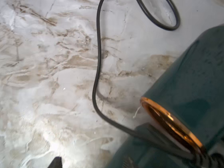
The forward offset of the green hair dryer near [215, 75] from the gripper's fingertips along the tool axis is 4.6 cm.
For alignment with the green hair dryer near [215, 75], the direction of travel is right.
